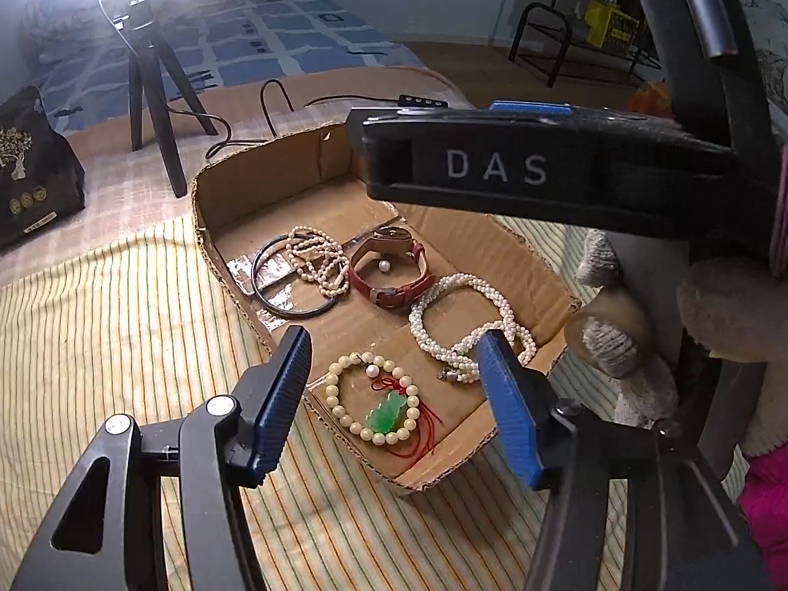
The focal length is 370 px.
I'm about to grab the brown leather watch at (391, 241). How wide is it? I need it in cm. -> 6.1
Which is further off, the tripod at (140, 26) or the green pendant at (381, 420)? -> tripod
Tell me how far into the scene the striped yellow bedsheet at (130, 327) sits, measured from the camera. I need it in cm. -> 22.4
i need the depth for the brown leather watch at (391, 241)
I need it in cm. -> 28.4
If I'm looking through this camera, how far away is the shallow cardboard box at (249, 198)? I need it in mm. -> 298
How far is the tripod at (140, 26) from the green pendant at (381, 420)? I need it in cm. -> 38.6
